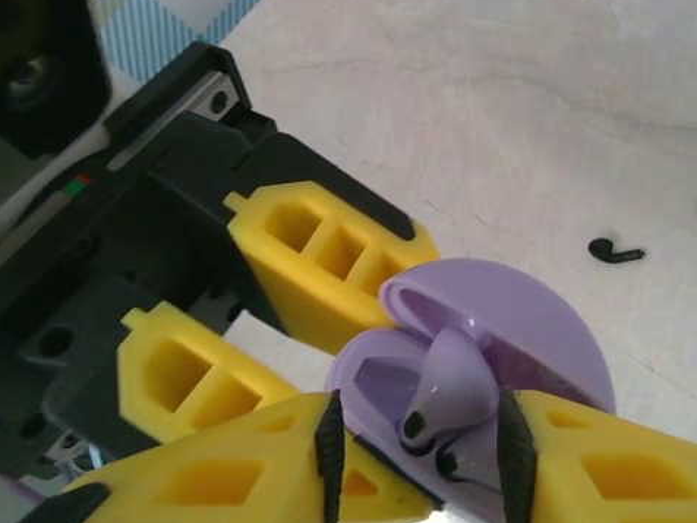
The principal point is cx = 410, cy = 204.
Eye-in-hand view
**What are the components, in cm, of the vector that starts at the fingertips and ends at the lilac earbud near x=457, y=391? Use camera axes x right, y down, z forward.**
(0.7, -0.3, 0.5)

